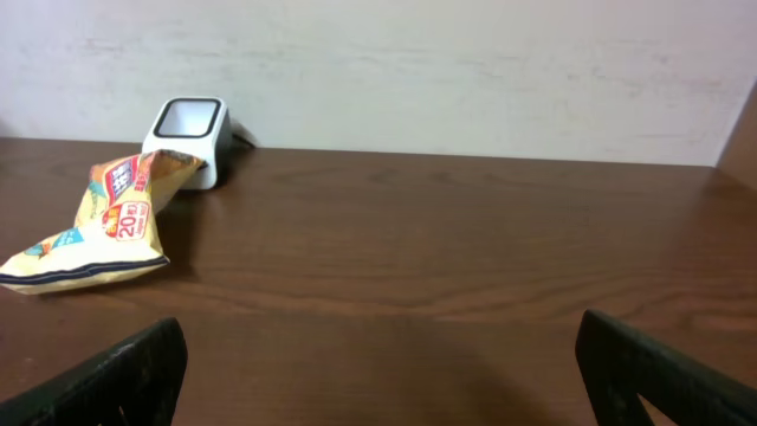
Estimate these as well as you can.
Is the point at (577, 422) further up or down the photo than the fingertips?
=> Down
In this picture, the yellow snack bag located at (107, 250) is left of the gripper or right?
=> Left
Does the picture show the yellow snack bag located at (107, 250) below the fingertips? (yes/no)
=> No
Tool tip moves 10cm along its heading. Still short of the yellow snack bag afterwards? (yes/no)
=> Yes
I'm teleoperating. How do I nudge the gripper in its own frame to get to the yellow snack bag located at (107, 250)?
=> 21.4cm to the left, 8.2cm down and 18.8cm forward
